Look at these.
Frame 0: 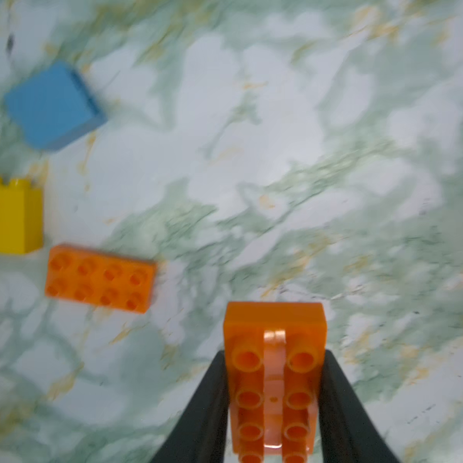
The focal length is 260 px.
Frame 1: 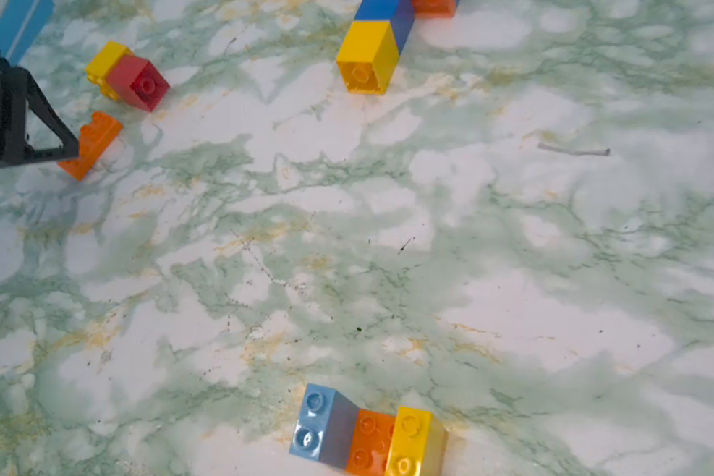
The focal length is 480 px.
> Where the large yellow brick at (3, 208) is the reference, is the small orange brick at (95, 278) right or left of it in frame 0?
right
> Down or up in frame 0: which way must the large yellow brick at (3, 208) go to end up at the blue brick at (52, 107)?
up
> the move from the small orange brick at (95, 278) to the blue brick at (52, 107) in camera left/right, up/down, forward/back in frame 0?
0.011 m to the left, 0.096 m up, 0.022 m back
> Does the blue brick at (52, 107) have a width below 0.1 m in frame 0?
yes
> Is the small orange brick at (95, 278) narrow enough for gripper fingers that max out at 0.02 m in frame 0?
no
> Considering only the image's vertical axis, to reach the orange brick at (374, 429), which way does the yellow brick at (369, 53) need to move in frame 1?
down
